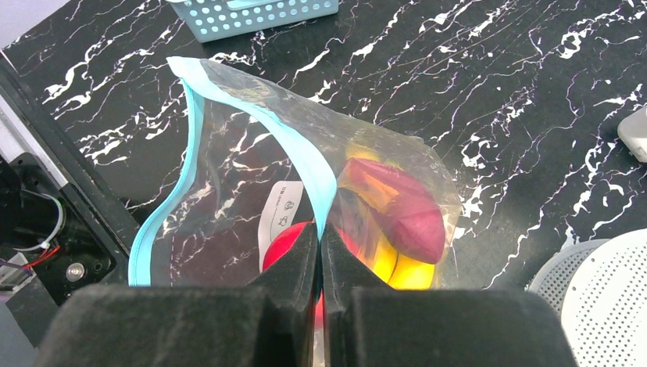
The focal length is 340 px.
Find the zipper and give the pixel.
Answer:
(304, 170)

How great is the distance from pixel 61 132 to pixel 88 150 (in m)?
0.052

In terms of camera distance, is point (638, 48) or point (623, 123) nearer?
point (623, 123)

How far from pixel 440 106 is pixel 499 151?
3.34 inches

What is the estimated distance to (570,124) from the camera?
0.384m

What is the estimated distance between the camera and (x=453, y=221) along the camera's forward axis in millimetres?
356

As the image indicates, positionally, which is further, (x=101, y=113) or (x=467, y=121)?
(x=101, y=113)

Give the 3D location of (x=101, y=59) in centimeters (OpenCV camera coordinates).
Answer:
(-30.3, -17.0, 46.1)

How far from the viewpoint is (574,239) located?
1.133 ft

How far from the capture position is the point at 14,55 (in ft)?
1.555

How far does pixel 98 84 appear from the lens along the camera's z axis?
44.9cm

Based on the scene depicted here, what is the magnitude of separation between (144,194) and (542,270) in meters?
0.441

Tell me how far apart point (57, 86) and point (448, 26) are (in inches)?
20.66

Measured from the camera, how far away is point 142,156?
1.347ft

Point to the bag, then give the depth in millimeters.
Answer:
[226, 199], 383 millimeters

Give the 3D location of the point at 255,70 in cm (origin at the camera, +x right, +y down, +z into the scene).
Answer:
(-8.7, -14.4, 43.6)

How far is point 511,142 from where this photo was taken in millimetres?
382

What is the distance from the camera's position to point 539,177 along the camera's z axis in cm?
36.8
